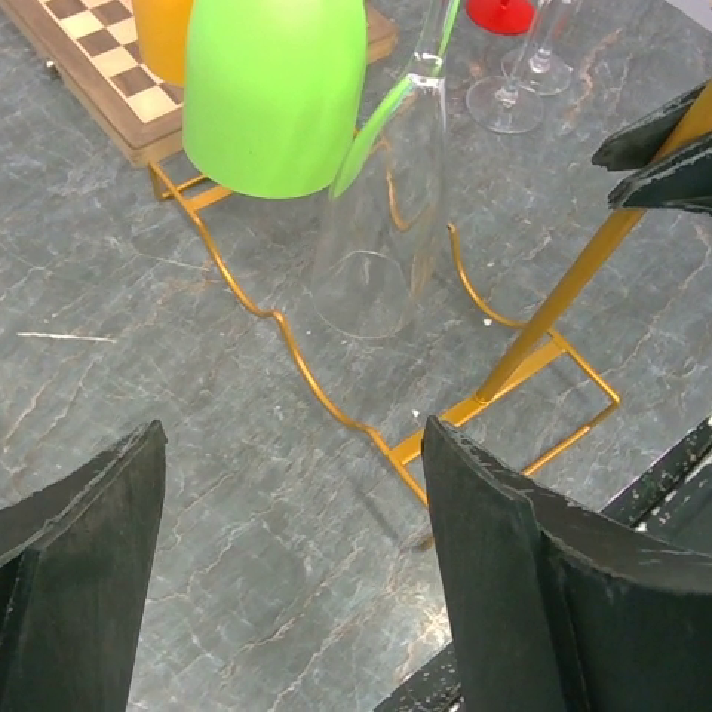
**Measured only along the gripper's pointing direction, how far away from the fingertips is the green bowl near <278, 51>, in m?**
0.166

